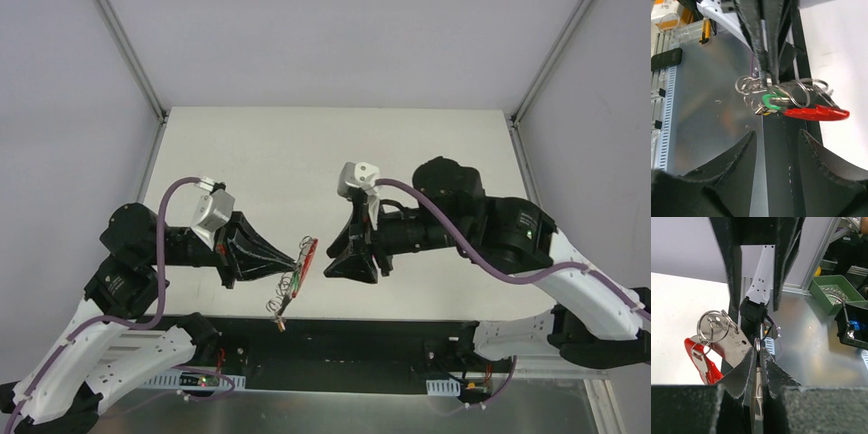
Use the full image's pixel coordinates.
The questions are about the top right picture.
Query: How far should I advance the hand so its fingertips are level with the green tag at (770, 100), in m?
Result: 0.044 meters
